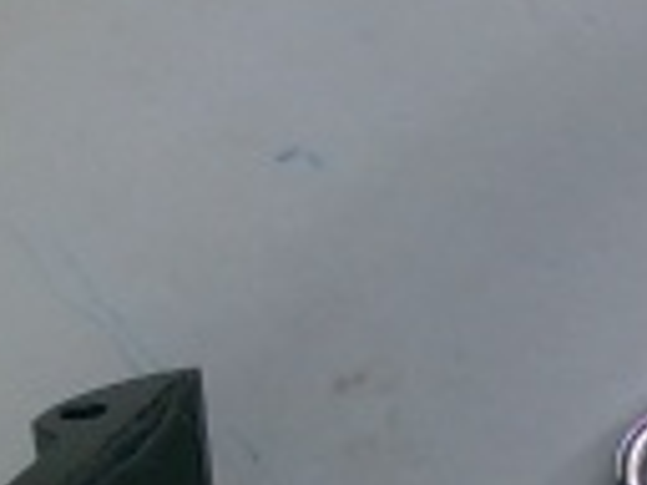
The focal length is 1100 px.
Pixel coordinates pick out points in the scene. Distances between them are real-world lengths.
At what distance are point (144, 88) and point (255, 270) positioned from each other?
3.5 cm

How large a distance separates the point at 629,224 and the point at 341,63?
0.050 meters

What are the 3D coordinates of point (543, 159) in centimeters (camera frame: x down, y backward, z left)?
(-1.2, -15.9, -3.2)

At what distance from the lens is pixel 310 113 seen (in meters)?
0.170

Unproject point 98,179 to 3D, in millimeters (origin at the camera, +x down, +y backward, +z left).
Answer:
(-9, -174, 32)

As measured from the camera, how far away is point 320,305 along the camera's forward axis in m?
0.159

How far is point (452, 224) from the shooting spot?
0.521 feet

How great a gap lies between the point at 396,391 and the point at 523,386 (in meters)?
0.018

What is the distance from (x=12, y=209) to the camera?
0.175 meters

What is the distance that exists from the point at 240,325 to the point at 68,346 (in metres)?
0.025

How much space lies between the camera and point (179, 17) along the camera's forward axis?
0.181 m

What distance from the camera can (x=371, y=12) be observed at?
174 millimetres

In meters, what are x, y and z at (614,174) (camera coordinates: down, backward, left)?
(-0.010, -0.156, -0.042)

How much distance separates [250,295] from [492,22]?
55 millimetres

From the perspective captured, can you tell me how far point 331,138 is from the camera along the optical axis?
6.62 inches

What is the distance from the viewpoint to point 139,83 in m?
0.178

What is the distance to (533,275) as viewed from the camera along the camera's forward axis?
0.503ft

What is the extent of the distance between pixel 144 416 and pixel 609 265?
80mm
